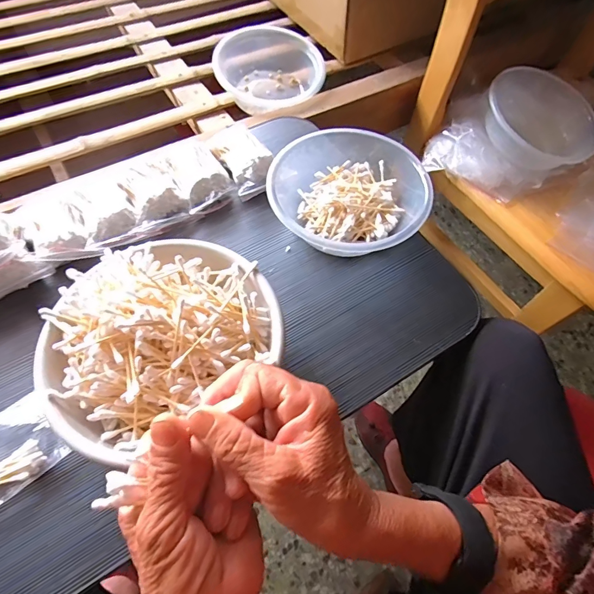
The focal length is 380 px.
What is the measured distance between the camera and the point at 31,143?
2.046 feet

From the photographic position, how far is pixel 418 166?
418 millimetres

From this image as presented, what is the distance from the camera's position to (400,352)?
383 millimetres

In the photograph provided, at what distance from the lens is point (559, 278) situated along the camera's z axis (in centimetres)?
51.5

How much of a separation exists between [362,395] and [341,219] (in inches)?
7.52

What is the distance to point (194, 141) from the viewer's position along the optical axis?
491 mm

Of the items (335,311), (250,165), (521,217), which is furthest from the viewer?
(521,217)

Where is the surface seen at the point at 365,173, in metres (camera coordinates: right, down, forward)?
(0.081, -0.145, 0.452)

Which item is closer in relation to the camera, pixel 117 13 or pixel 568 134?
pixel 568 134

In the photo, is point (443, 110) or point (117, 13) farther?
point (117, 13)

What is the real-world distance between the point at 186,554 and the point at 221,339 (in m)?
0.145

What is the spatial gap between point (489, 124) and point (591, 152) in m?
0.156

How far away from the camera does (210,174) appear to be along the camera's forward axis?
1.462ft

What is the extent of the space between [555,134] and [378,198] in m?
0.373

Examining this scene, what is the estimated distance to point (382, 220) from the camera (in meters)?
0.425

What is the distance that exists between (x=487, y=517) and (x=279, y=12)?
0.893 metres

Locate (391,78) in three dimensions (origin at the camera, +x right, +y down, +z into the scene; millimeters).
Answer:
(149, -346, 609)

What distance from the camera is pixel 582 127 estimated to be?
0.560 meters

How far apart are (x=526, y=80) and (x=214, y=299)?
58.8 cm

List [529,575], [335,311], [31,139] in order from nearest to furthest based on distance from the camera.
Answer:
1. [529,575]
2. [335,311]
3. [31,139]

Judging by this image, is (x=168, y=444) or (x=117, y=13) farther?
(x=117, y=13)

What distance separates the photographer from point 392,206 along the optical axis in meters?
0.435

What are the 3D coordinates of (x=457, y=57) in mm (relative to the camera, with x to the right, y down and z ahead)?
(219, -326, 523)
